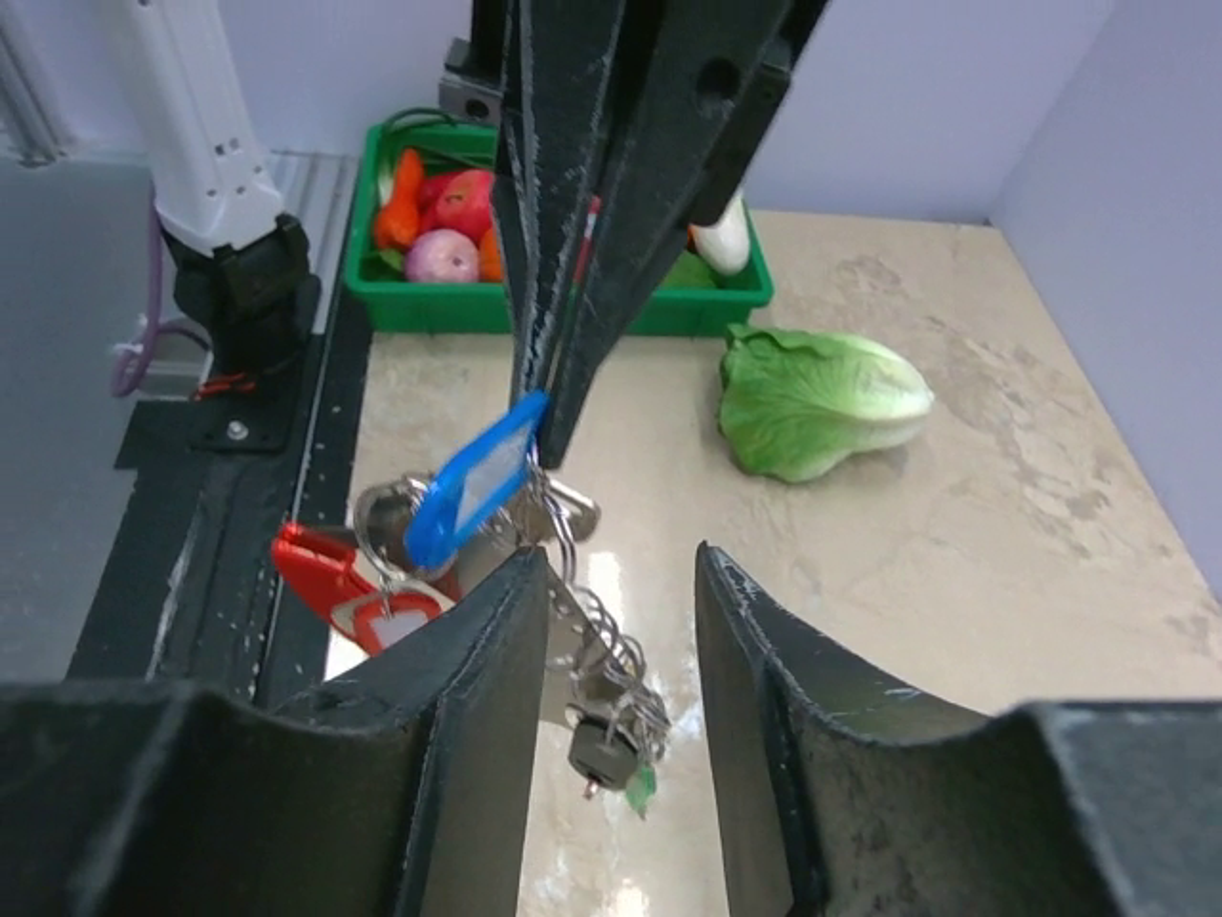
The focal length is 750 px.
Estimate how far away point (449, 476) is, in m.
0.122
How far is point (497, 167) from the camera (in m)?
0.187
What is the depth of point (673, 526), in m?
0.590
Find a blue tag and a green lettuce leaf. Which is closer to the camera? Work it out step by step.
Blue tag: at (478, 482), depth ~ 13.3 cm
Green lettuce leaf: at (812, 400), depth ~ 58.8 cm
Compare the depths: 13.3 < 58.8
Closer: blue tag
